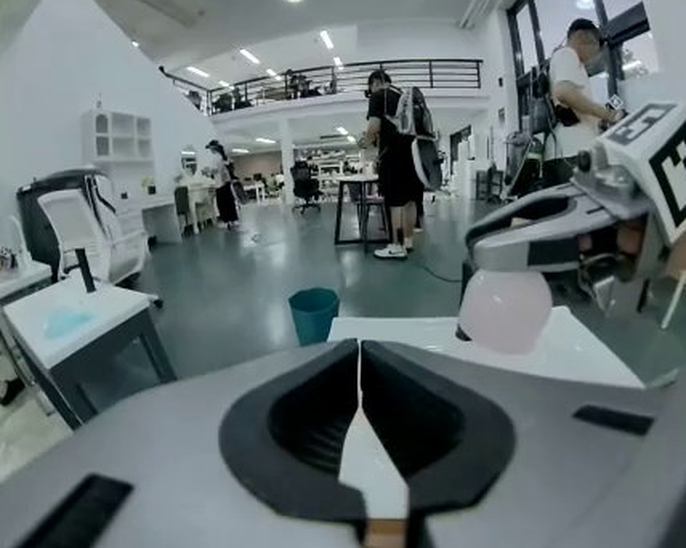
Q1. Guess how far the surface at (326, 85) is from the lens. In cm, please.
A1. 537

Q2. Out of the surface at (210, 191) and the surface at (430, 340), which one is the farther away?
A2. surface at (210, 191)

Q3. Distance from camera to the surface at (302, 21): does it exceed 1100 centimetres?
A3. no

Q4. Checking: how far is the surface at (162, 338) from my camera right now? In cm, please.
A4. 137

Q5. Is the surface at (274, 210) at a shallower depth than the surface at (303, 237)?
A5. no

